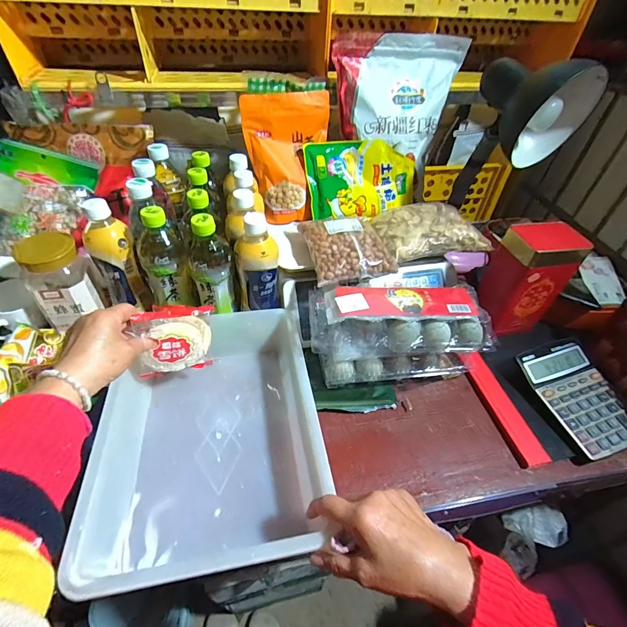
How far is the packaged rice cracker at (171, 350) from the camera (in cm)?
45.8
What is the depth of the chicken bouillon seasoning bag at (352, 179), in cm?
66.2
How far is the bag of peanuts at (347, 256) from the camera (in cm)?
57.0
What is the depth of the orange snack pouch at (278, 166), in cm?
64.1
